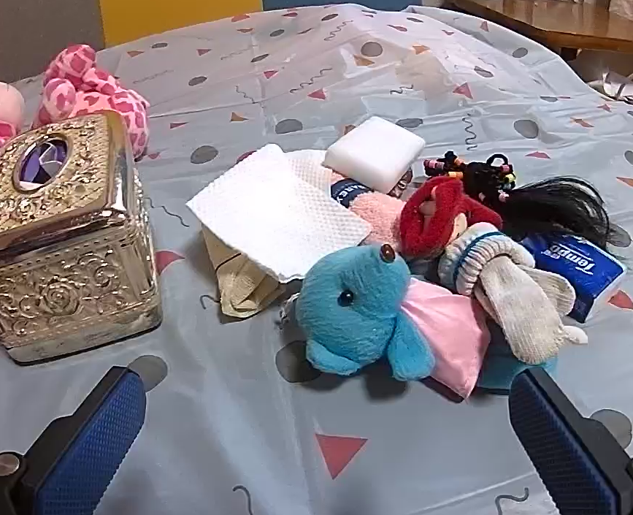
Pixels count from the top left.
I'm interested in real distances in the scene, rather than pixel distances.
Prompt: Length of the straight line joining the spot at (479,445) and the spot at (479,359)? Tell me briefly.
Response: Around 4.7 centimeters.

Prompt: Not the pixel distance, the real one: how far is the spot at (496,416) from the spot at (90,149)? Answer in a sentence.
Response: I get 29.8 centimeters.

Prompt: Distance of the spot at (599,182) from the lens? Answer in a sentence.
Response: It's about 38.1 centimeters away.

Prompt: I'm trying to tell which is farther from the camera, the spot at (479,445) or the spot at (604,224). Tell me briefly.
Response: The spot at (604,224), I'd say.

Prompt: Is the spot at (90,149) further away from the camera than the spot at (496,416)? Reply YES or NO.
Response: YES

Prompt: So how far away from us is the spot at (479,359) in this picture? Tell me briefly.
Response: Roughly 22.7 centimeters from the viewpoint.

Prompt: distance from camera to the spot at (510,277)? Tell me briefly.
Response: 23.7 centimeters.

